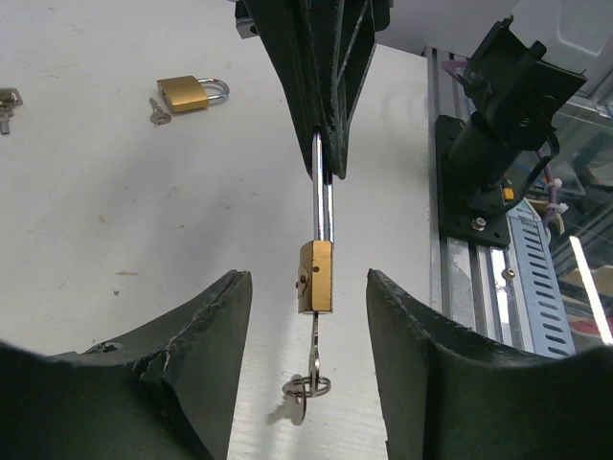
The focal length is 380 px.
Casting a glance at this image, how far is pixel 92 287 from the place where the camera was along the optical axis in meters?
0.263

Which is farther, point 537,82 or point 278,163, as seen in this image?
point 278,163

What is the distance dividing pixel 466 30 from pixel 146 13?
18.94 inches

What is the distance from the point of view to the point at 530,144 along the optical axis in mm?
335

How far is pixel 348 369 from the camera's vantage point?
26.2cm

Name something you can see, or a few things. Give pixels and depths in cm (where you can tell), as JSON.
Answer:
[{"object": "brass padlock", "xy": [316, 276], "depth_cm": 13.5}, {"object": "dangling key", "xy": [304, 406]}]

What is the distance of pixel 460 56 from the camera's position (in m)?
0.619

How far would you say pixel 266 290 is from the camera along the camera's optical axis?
0.940 ft

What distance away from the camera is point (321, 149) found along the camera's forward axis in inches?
6.13

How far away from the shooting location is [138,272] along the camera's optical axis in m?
0.276

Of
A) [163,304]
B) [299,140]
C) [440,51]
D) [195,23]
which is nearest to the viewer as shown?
[299,140]

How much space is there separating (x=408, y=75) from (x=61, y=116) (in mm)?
436

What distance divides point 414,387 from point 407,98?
1.591ft

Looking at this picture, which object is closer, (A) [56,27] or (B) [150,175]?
(B) [150,175]

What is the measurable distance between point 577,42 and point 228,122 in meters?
0.311

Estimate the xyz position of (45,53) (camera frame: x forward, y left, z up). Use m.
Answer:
(0.412, 0.290, 0.201)

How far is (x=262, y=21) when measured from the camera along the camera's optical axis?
0.458 feet

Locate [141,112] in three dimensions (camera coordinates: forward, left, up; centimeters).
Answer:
(38.3, 17.0, 12.4)
